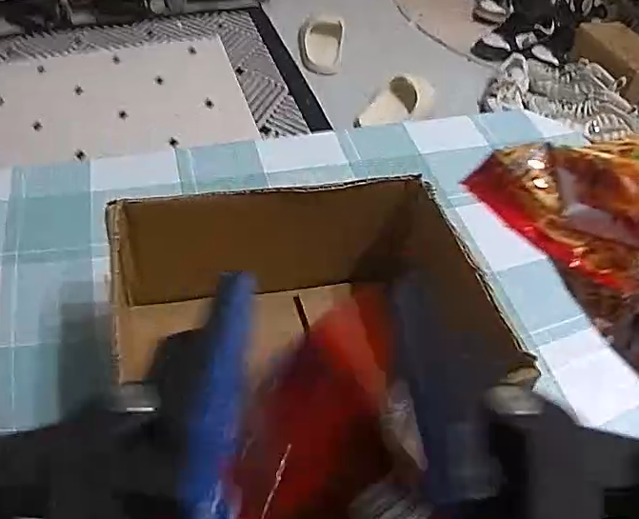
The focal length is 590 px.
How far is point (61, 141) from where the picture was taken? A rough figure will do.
Close to 47 in.

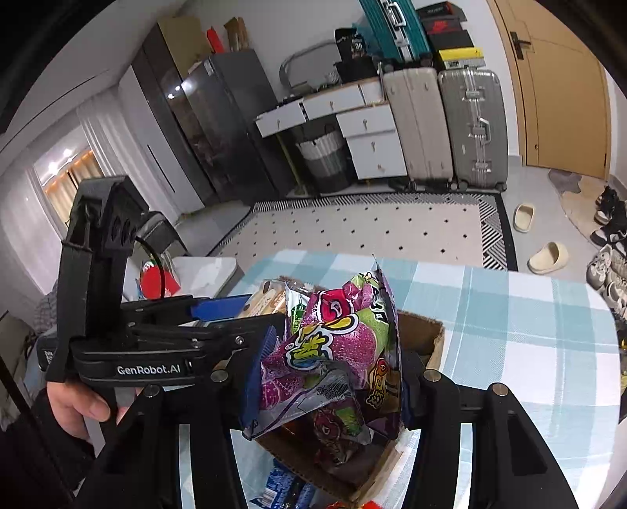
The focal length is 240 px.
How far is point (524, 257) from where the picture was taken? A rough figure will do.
Close to 30 in.

